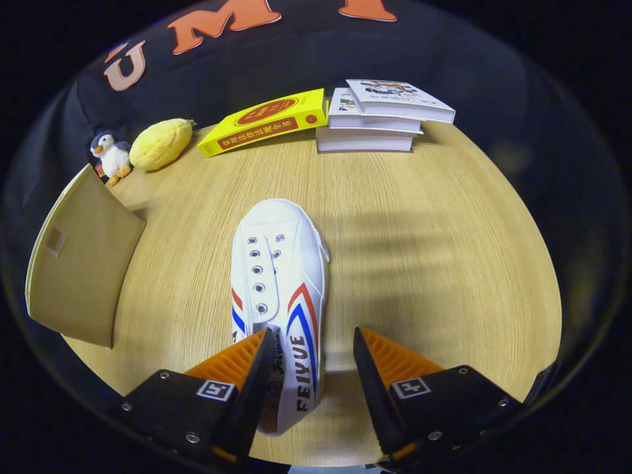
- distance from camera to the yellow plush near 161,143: 35 cm
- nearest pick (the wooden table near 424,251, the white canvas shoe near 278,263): The white canvas shoe
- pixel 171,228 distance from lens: 27 cm
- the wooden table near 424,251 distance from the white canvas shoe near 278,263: 14 cm
